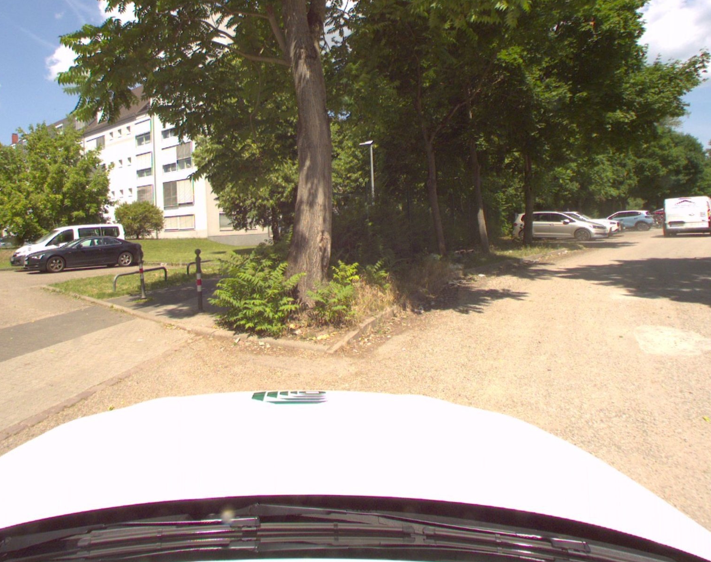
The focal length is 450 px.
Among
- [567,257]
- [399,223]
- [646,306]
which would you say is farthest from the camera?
[567,257]

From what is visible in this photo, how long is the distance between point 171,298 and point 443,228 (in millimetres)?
8732

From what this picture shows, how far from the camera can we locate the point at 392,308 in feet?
23.0

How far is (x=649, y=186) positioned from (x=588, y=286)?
48.4 meters

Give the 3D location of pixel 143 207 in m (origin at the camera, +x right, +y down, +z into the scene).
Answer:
(-17.09, -5.69, 33.77)

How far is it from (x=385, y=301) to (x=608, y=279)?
588cm

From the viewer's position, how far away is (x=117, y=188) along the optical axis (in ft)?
140

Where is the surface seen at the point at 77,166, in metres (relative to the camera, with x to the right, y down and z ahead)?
(-19.29, -7.70, 28.13)

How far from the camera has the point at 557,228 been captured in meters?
26.2

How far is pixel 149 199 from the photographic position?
39.8 metres

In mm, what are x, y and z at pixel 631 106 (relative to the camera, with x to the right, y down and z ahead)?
(9148, -5929, 16446)

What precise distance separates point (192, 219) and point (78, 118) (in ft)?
104

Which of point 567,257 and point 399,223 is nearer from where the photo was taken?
point 399,223

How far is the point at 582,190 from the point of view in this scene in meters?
35.0

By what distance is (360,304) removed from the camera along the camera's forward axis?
6.29 m

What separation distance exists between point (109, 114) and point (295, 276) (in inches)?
181

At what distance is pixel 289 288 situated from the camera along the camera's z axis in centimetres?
604

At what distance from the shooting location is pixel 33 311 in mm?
7661

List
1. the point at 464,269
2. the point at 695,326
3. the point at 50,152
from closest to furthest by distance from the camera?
the point at 695,326, the point at 464,269, the point at 50,152

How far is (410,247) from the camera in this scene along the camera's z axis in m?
11.2

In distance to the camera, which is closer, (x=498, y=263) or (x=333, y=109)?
(x=333, y=109)

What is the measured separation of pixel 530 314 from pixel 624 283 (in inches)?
153

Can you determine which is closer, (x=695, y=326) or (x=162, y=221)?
(x=695, y=326)
